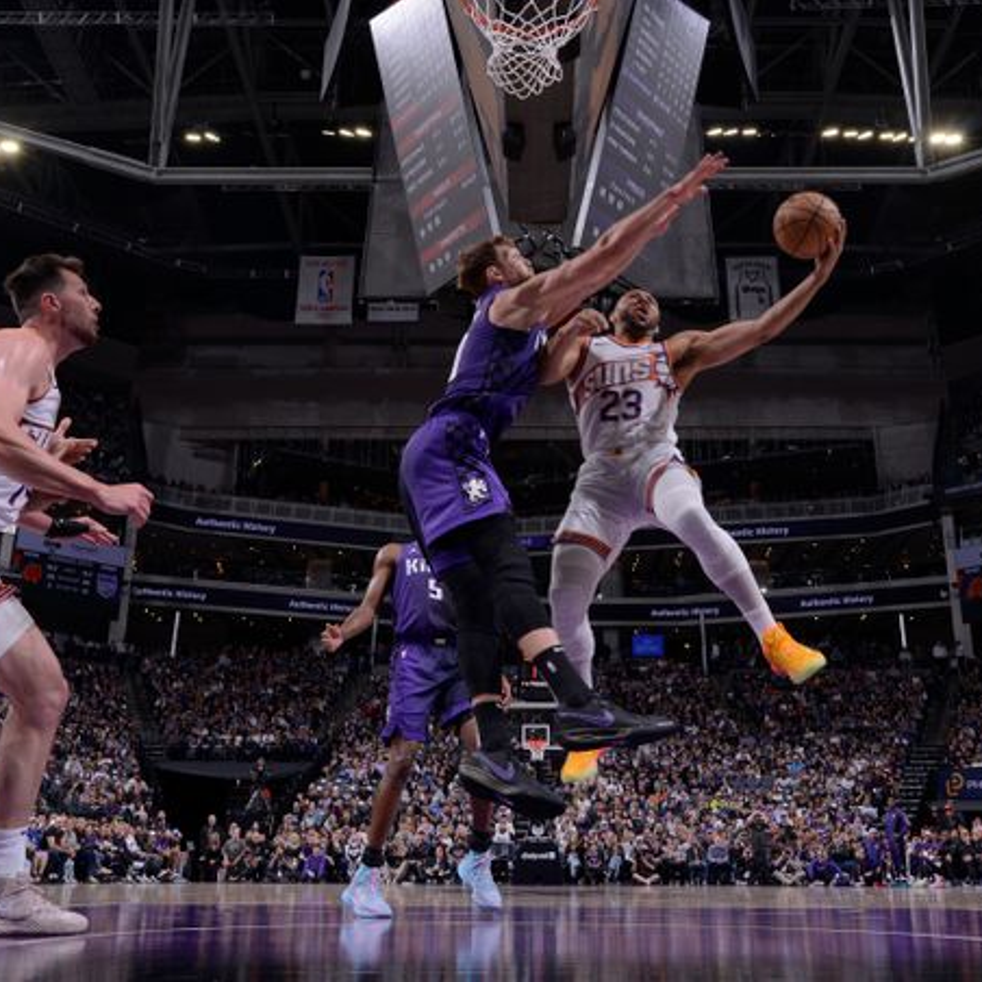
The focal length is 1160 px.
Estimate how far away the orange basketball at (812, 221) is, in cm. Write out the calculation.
Opposite edges: (772, 225), (844, 225)
Actual size ~ 32.3 cm
Size in pixels = 844 - 772 = 72 px
Distance from the camera = focal length * actual size / size in pixels = 1160 * 32.3 / 72 = 520.4 cm
